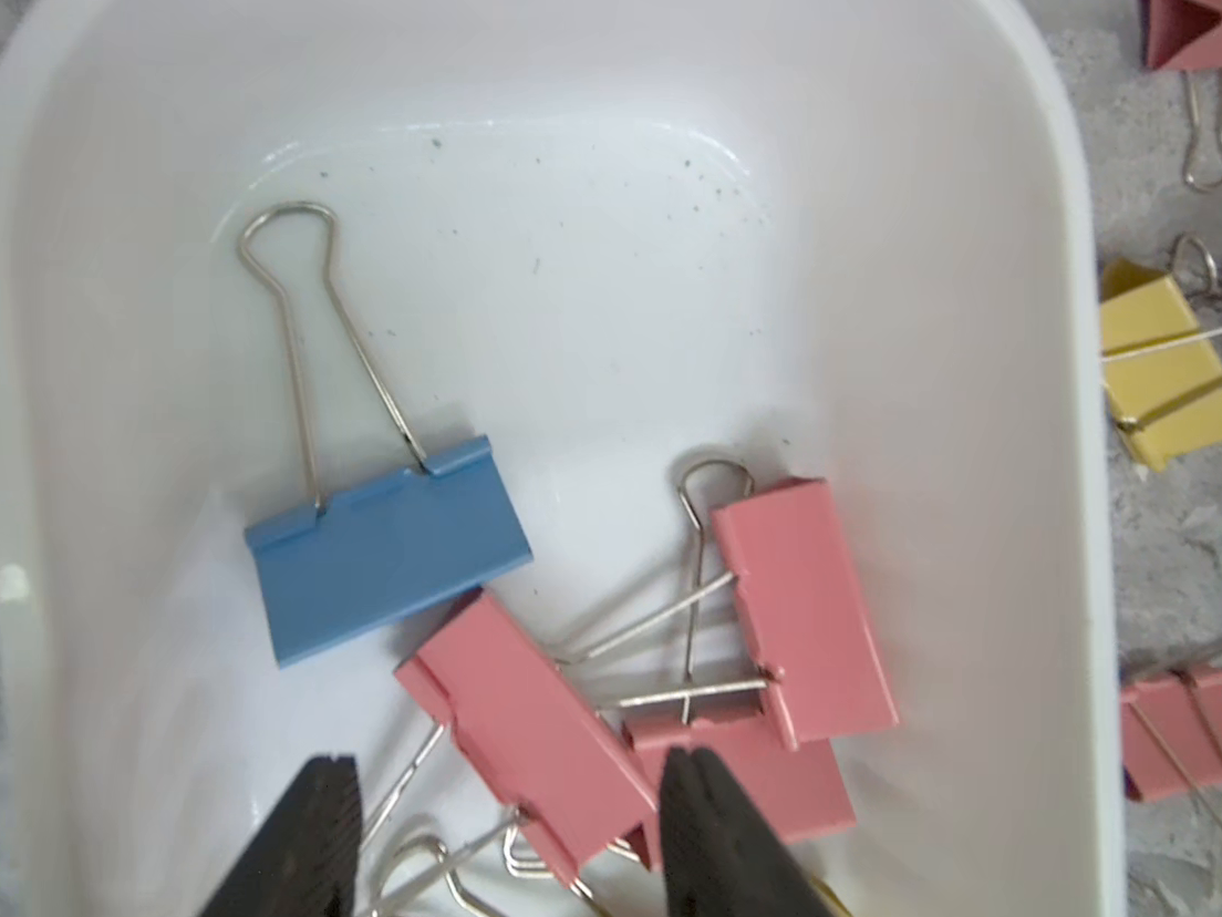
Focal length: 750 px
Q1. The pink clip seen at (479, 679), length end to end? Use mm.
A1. 51

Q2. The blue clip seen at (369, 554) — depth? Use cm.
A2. 14.3

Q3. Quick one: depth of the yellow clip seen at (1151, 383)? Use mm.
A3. 191

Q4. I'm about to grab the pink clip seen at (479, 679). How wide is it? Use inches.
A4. 1.0

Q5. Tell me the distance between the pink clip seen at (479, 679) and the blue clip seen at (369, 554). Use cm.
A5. 3.1

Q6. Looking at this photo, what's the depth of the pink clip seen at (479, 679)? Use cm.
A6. 14.4

